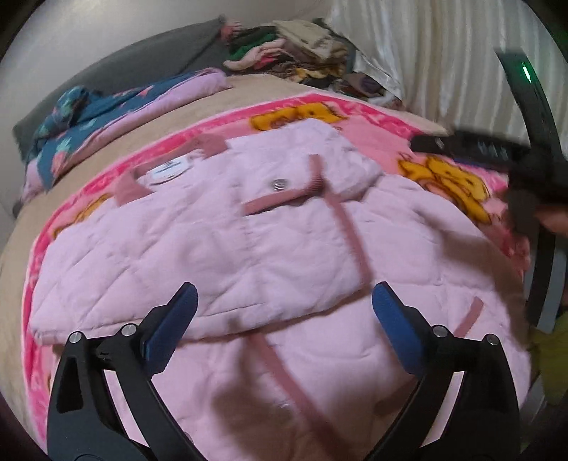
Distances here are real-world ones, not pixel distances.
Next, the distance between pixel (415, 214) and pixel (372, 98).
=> ~1428 millimeters
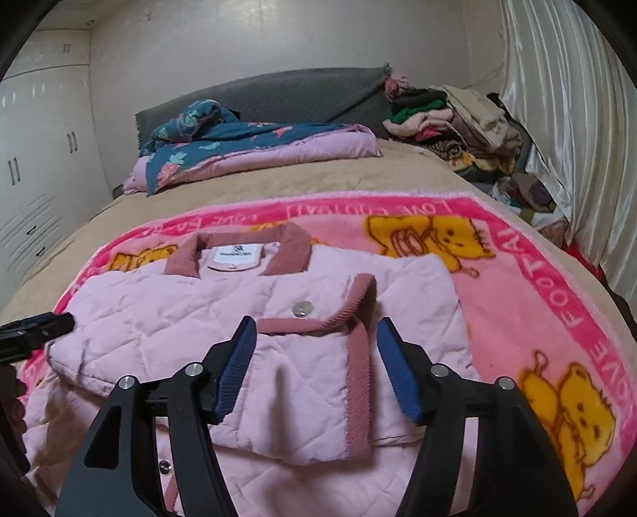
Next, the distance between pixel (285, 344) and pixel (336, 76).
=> ~1971 millimeters
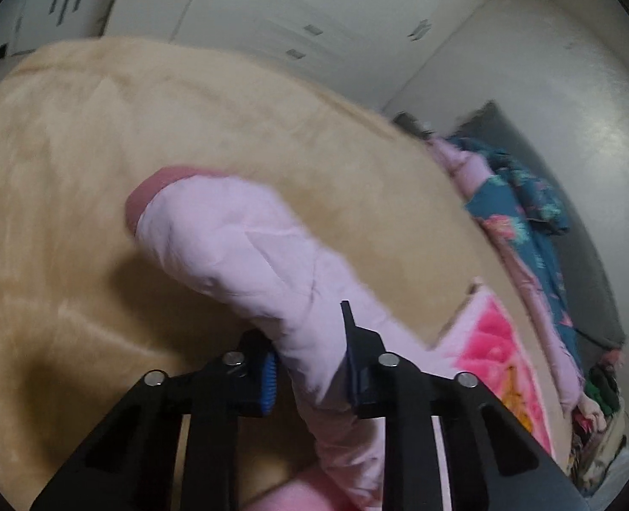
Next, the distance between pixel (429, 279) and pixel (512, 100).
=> ~2111 millimeters
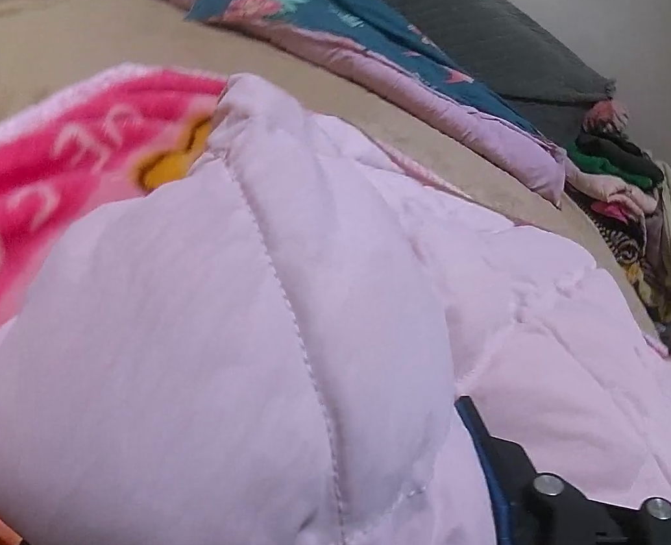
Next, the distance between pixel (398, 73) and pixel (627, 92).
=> ~1634 millimeters
